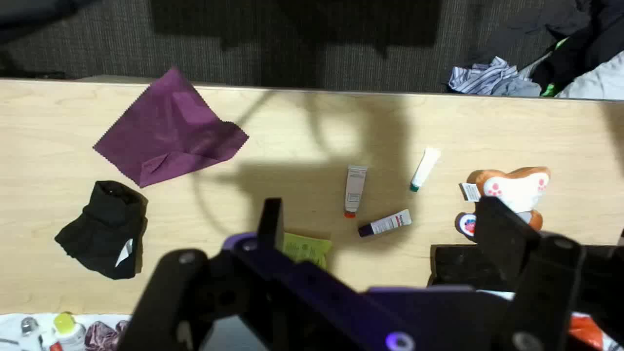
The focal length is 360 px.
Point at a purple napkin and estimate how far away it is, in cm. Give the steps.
Position in the image: (167, 132)
Endpoints: (131, 104), (199, 169)
Size in the image = sqrt((199 - 131)^2 + (169 - 104)^2) = 94 px
True size ≈ 12.5 cm
Depth = focal length * true size / size in the image = 360 * 12.5 / 94 = 47.9 cm
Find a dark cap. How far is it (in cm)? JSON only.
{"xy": [366, 230], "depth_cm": 55.2}
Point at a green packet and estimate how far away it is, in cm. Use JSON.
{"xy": [304, 248], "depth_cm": 56.5}
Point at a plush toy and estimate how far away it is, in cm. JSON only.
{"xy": [516, 187], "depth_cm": 47.9}
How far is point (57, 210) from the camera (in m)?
0.535
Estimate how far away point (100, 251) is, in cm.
52.3
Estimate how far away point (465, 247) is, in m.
0.565
